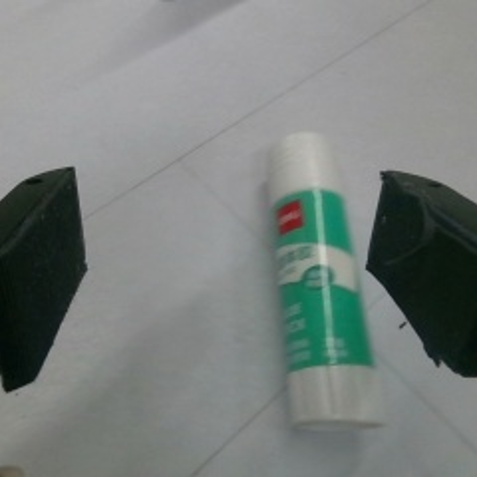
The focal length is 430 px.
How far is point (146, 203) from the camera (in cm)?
17.1
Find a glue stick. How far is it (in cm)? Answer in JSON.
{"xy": [318, 289], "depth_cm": 12.6}
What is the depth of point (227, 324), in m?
0.15
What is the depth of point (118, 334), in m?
0.14
